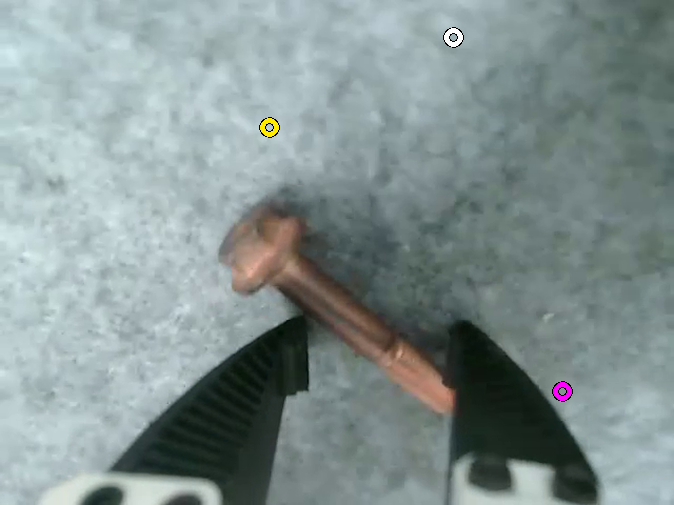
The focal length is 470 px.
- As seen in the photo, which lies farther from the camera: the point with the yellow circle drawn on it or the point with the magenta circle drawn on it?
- The point with the magenta circle drawn on it.
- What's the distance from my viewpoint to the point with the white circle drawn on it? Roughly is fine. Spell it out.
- Eighty-nine millimetres.
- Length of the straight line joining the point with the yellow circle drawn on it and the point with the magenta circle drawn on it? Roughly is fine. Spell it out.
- One hundred two millimetres.
